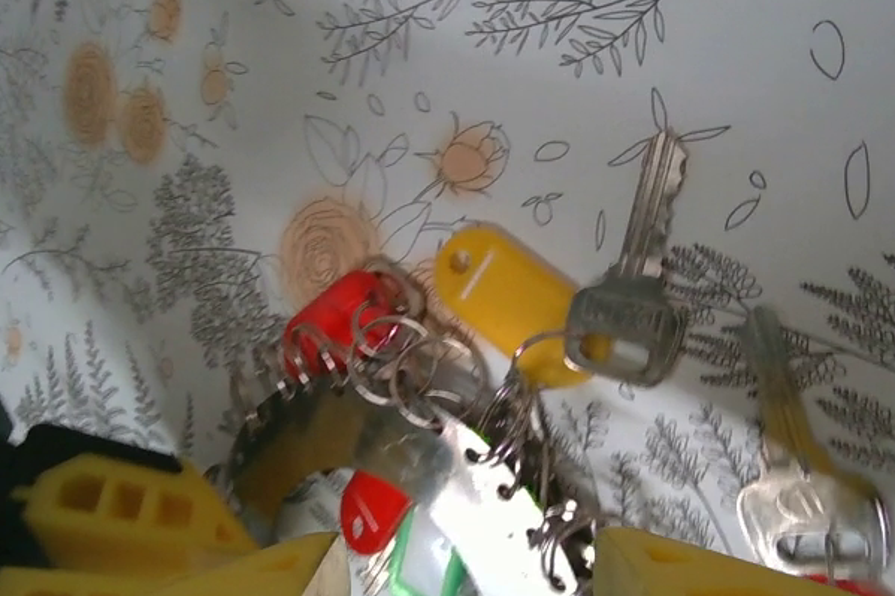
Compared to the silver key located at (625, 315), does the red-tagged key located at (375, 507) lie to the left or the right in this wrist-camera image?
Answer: Left
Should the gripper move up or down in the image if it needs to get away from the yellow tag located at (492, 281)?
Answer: Down
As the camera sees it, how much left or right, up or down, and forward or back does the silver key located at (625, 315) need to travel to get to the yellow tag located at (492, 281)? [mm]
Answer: Left 29 mm, up 9 mm, forward 13 mm
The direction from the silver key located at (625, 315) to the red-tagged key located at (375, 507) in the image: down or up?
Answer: Down
